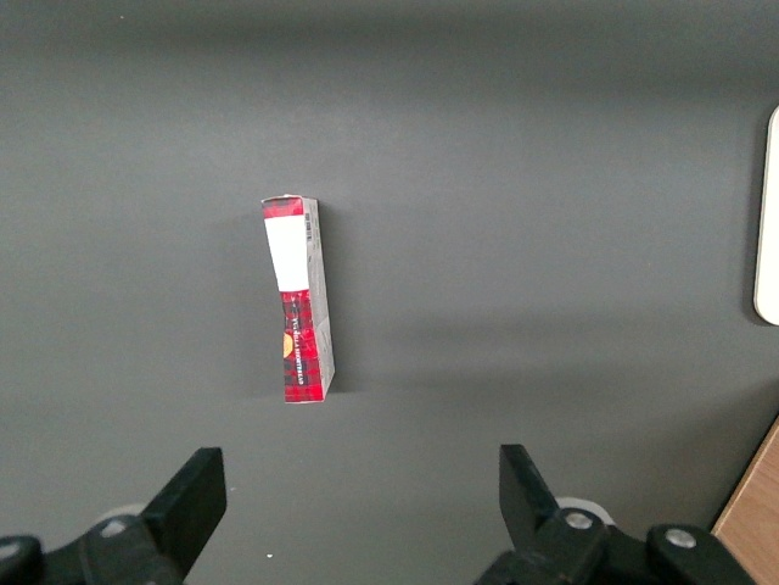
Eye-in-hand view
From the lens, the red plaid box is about 42.9 cm away.
